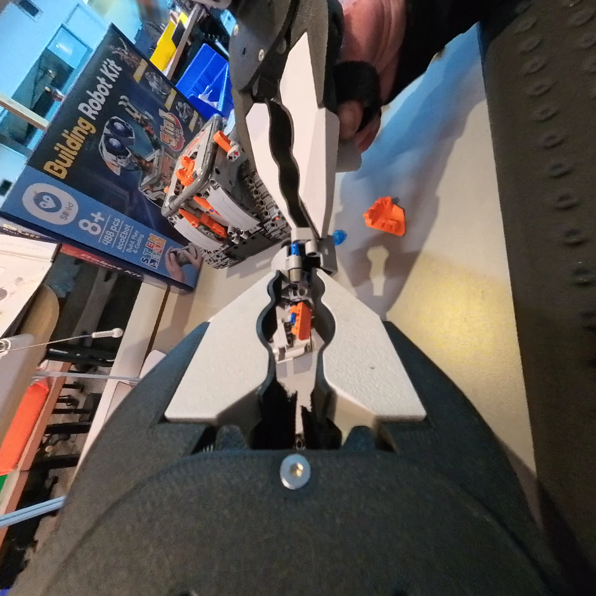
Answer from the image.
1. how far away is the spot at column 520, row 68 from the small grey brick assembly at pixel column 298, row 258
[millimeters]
205 millimeters
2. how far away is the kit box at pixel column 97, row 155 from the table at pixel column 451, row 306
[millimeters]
437 millimeters
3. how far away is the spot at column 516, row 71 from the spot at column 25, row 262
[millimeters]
474 millimeters
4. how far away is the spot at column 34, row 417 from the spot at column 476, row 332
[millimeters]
1817 millimeters
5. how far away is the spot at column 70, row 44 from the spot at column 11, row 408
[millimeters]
8018 millimeters
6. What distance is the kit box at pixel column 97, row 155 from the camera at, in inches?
12.7 inches
